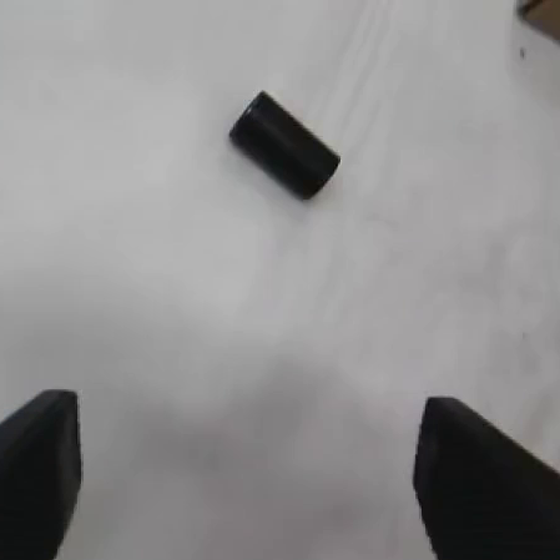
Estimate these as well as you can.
From the image, estimate how long the lone black sleeve really is.
a. 5.1 cm
b. 2.3 cm
c. 1.6 cm
d. 3.5 cm
d.
Tell me the distance from the viewpoint to the lone black sleeve.
a. 34.1 cm
b. 11.1 cm
c. 59.8 cm
d. 19.4 cm
d.
check: width of the lone black sleeve < 3 cm?
a. No
b. Yes
b.
